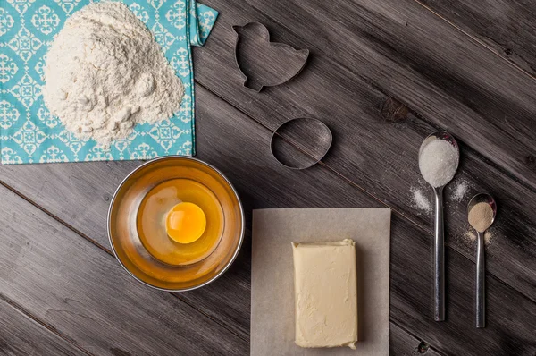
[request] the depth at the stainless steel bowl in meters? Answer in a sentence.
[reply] That's 0.662 meters.
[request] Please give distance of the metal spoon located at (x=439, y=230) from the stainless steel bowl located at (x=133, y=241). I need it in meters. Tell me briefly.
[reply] ~0.314 meters
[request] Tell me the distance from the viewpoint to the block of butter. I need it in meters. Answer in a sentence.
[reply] That's 0.688 meters.
